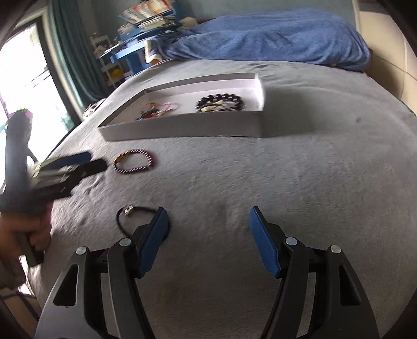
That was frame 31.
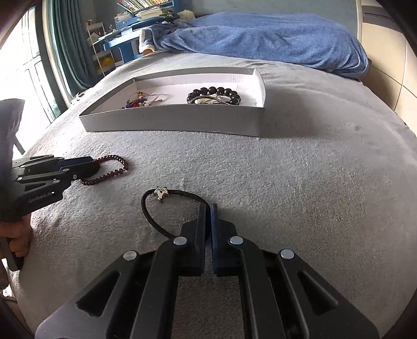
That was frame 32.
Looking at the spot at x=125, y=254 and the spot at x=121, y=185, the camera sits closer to the spot at x=125, y=254.
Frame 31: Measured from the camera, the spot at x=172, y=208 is 14.4 cm away.
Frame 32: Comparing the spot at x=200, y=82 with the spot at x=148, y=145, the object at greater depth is the spot at x=200, y=82.
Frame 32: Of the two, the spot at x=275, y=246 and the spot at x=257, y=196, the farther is the spot at x=257, y=196.
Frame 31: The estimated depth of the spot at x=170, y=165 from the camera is 18.6 cm.
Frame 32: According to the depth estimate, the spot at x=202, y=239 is 8.0 cm from the camera.
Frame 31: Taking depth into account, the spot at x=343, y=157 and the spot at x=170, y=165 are 21.2 cm apart.
